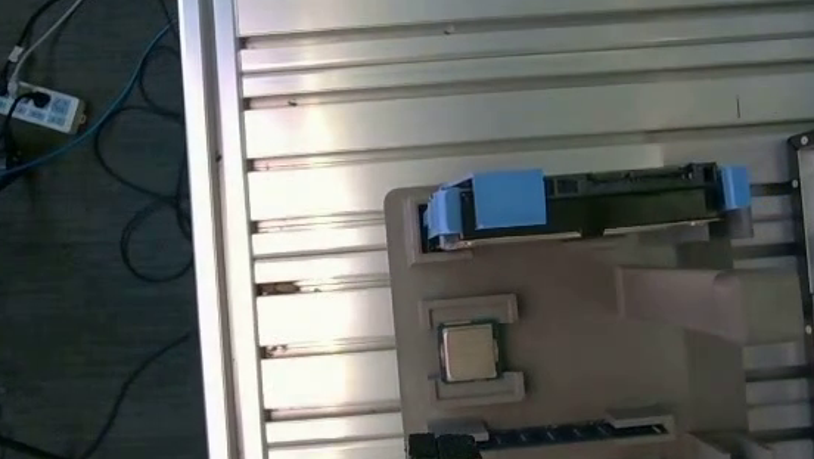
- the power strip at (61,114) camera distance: 119.7 cm.
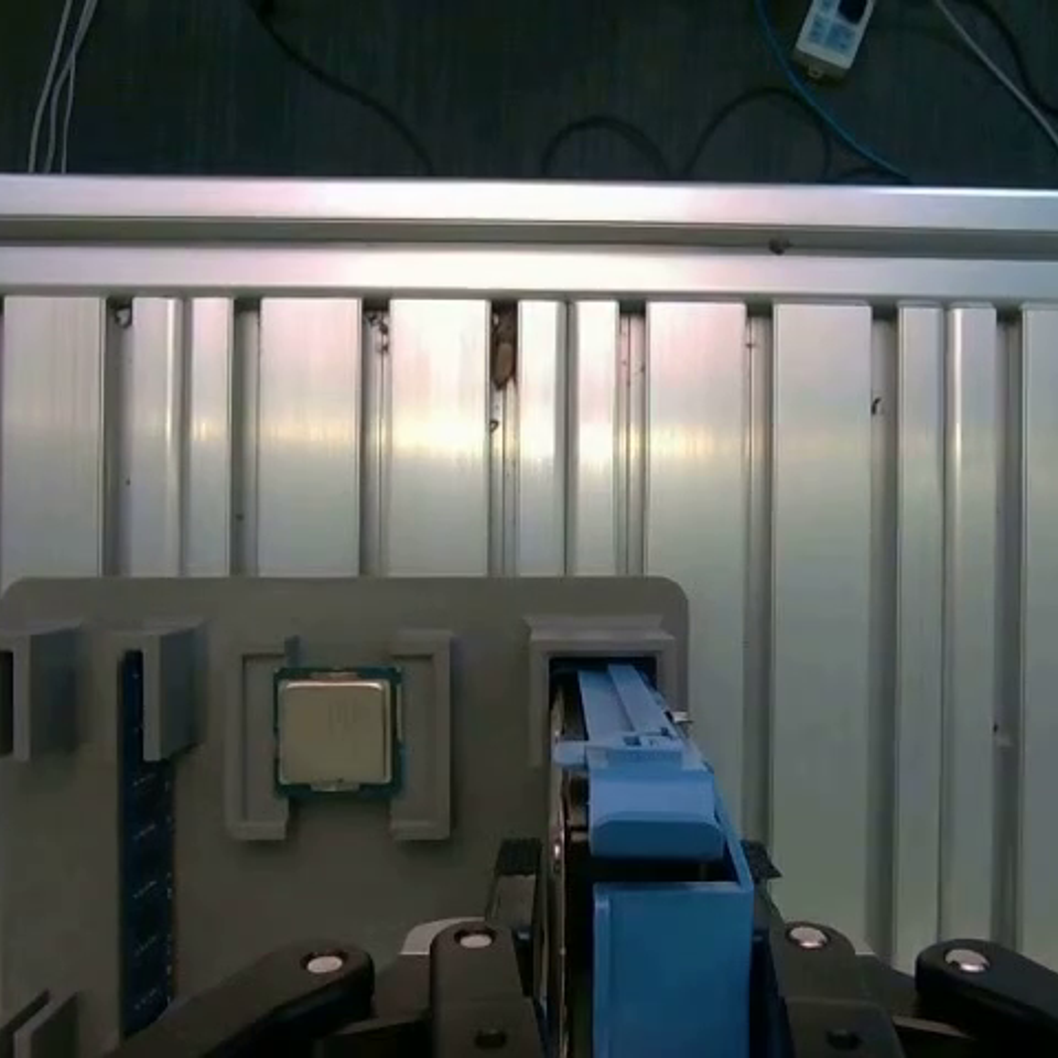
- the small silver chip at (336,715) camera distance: 25.0 cm.
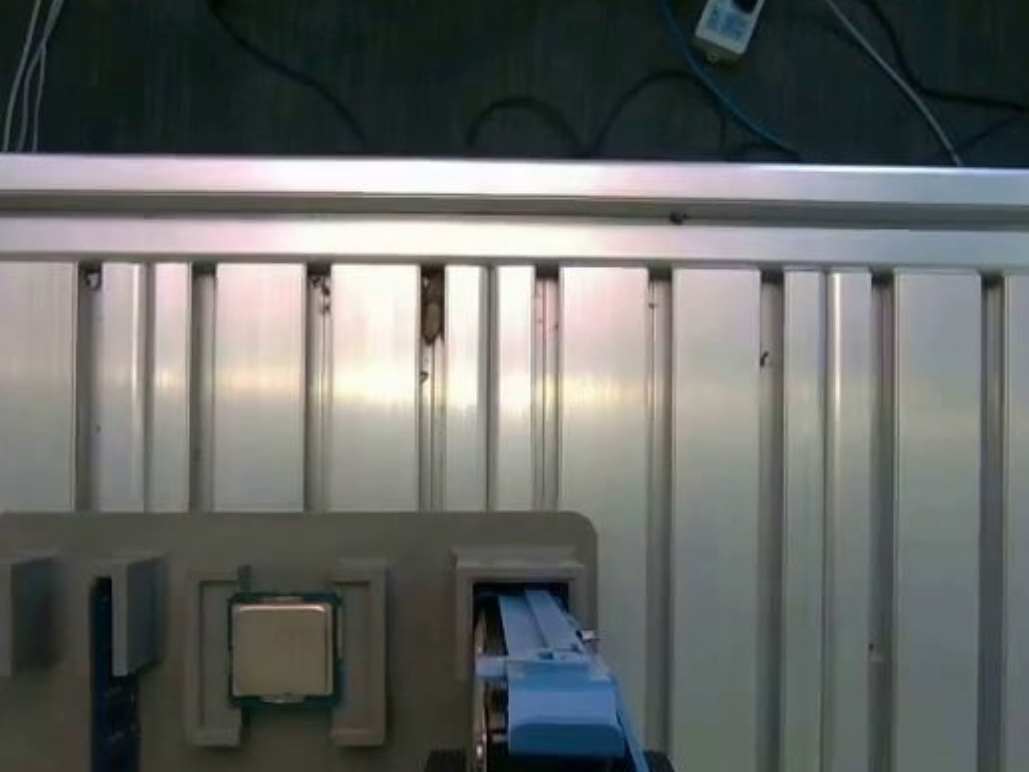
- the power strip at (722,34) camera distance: 111.1 cm.
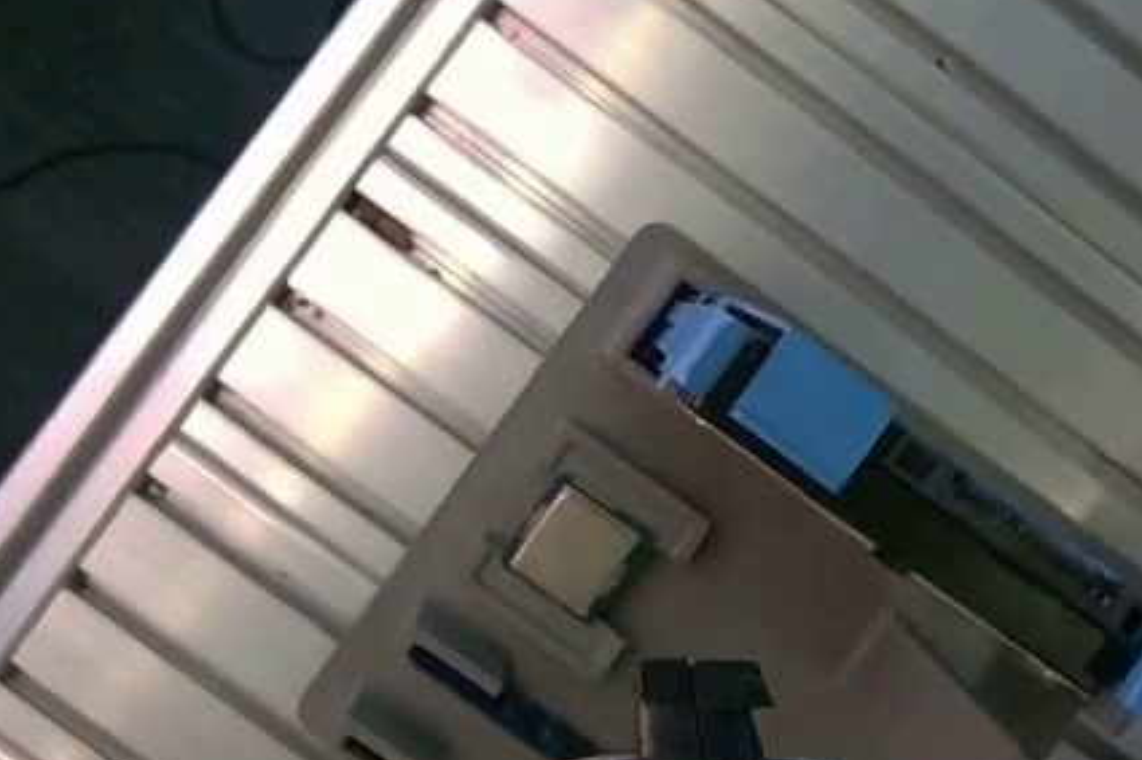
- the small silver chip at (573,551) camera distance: 34.3 cm.
